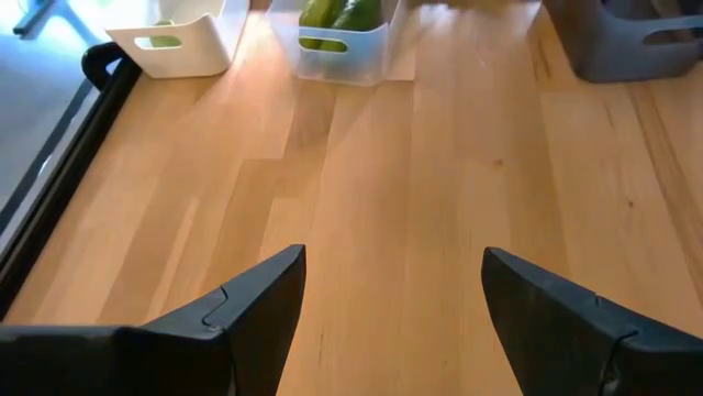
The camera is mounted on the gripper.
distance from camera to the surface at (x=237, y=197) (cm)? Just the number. 37.9
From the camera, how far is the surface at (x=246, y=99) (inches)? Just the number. 17.6
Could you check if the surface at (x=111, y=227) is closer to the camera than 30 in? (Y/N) Y
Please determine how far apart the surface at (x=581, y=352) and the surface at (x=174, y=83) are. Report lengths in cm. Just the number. 53.6
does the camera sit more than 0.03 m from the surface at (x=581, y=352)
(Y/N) Y
